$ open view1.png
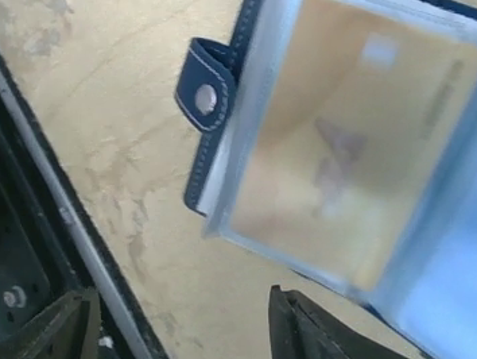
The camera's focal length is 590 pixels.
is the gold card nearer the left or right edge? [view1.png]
Right
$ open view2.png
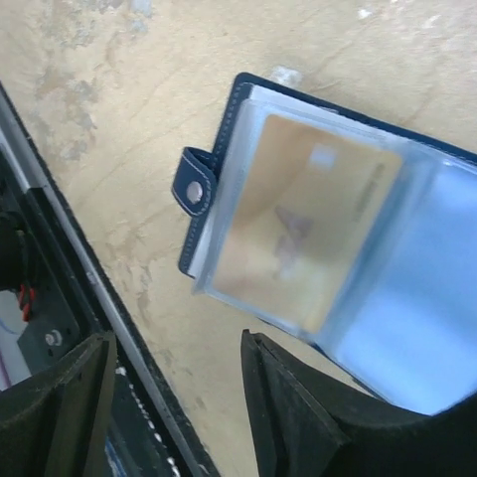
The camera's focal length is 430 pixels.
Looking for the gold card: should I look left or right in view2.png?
Right
